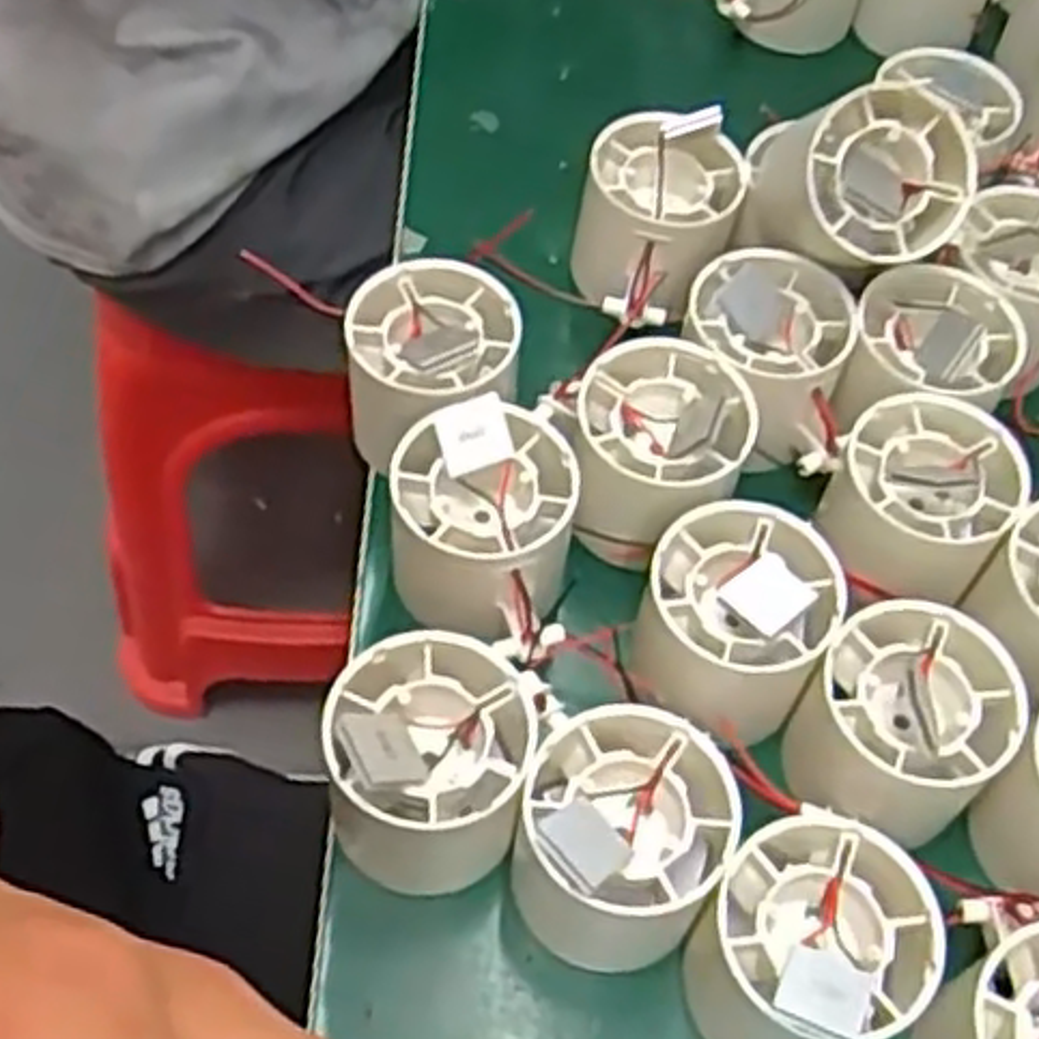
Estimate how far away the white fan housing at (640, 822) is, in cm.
35.1
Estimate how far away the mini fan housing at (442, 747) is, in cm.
35.6
